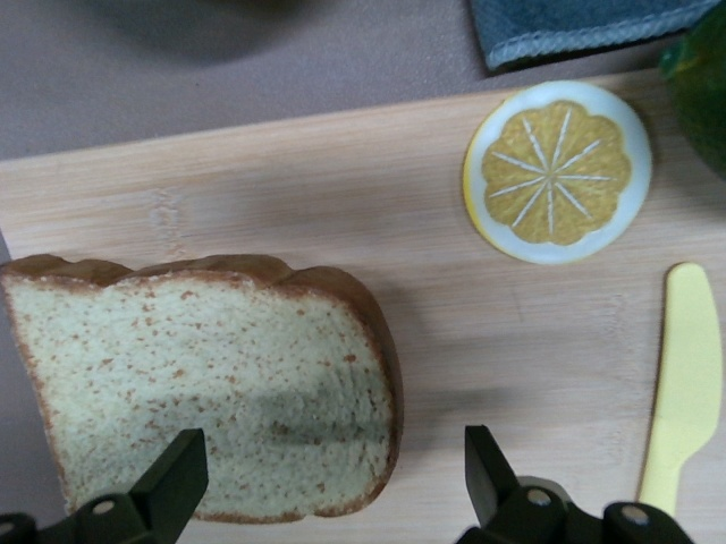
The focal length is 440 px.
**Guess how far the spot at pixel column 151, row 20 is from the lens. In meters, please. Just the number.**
0.151

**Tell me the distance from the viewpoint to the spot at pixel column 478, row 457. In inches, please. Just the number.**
5.1

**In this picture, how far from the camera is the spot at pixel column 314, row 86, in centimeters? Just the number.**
15.1

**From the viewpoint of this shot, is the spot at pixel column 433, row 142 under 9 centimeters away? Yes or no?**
no

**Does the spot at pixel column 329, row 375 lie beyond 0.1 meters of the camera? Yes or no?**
yes

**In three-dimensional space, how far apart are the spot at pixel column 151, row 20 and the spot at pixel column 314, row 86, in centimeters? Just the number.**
6.2

